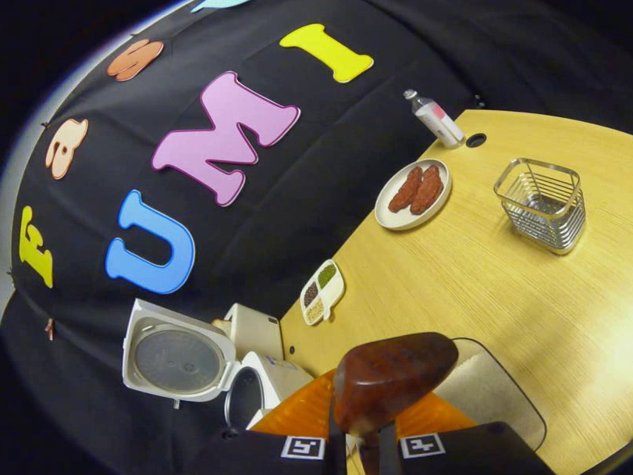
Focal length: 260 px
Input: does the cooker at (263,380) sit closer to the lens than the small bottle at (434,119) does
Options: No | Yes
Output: Yes
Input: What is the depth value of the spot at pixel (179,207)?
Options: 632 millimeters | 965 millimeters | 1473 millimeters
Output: 632 millimeters
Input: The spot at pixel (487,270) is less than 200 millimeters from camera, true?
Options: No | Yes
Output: No
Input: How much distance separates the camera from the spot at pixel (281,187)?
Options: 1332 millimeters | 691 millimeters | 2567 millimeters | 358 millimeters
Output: 691 millimeters
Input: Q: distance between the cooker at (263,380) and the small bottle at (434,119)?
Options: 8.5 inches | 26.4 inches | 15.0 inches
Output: 26.4 inches
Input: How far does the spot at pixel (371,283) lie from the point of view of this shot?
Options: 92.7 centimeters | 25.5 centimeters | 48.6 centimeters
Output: 48.6 centimeters
